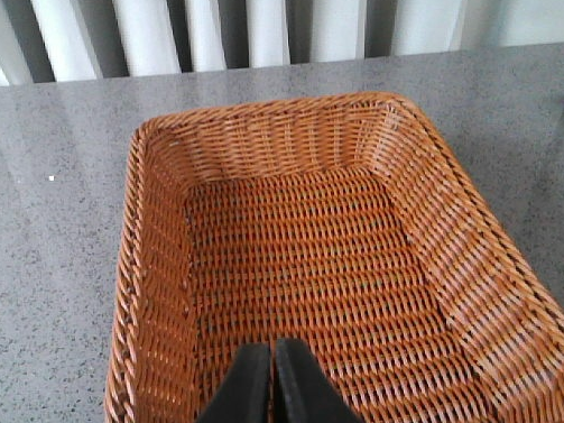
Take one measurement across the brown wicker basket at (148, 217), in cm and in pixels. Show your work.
Real size ≈ 24.2 cm
Opposite edges: (117, 299), (546, 290)
Size in the image = sqrt((546 - 117)^2 + (299 - 290)^2) = 429 px
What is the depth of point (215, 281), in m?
0.393
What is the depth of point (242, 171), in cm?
48.4
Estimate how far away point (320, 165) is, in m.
0.491
